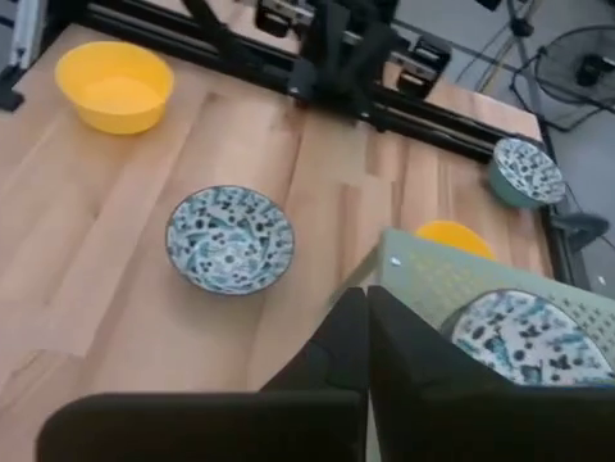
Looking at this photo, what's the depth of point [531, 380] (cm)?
25.3 centimeters
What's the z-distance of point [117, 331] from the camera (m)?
0.377 meters
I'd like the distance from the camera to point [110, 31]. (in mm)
572 millimeters
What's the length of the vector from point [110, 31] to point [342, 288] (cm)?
47.3 centimeters
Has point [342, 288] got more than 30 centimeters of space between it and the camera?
Yes
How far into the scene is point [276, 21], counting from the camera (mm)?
397 millimeters
